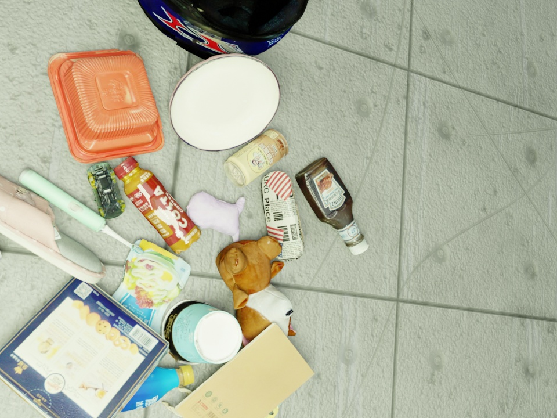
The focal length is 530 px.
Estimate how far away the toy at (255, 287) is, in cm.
90.3
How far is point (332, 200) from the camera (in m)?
1.000
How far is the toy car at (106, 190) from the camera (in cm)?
85.5
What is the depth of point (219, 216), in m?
0.906
